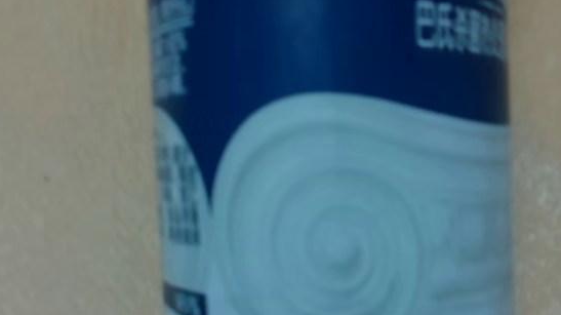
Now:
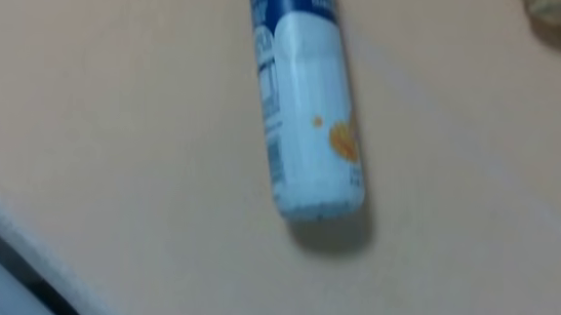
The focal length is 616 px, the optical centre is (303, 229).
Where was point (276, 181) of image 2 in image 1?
out of view
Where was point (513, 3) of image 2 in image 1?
out of view
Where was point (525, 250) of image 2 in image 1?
out of view
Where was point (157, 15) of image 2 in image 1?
out of view
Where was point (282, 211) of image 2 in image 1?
out of view
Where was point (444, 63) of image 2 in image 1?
out of view
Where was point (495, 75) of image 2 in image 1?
out of view
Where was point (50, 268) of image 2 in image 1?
out of view
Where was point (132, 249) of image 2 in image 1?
out of view
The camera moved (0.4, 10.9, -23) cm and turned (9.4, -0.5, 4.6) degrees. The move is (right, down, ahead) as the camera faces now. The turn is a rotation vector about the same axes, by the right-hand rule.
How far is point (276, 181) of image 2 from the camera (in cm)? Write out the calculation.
In image 1: out of view, so can't triangulate
Depth ≈ 32.3 cm
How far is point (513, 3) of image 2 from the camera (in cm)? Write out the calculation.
In image 1: out of view, so can't triangulate
Depth ≈ 36.1 cm
